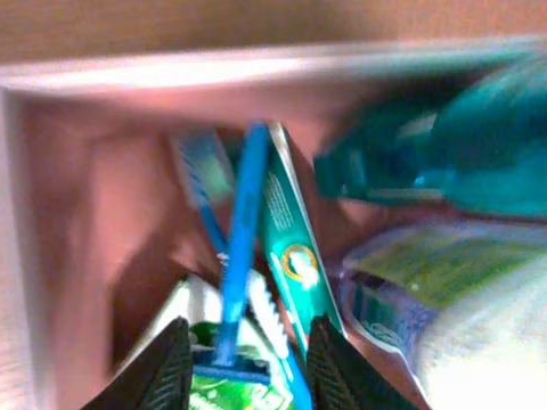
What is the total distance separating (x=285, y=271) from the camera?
16.7cm

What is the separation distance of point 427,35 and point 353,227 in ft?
0.377

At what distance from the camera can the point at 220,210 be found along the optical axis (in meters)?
0.182

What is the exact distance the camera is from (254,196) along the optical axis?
164 mm

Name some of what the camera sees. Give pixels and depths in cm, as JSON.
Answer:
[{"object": "teal bottle", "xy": [480, 136], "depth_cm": 9.0}, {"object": "blue razor", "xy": [242, 228], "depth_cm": 16.0}, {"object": "toothpaste box", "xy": [293, 256], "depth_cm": 16.8}]

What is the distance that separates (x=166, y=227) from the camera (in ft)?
0.593

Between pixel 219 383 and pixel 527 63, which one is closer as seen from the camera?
pixel 527 63

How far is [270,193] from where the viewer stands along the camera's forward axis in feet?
0.561

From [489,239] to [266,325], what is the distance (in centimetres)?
9.4

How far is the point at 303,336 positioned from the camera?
166 millimetres

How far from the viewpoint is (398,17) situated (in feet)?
0.676

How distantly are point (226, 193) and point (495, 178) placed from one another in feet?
0.388

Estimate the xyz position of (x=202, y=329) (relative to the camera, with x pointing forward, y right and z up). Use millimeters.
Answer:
(157, -31, -54)

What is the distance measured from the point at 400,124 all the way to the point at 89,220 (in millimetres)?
146

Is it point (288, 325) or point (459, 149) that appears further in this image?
point (288, 325)

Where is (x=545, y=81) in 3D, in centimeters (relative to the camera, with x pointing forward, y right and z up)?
(7.7, 5.4, 2.5)

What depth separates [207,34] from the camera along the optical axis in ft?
0.611
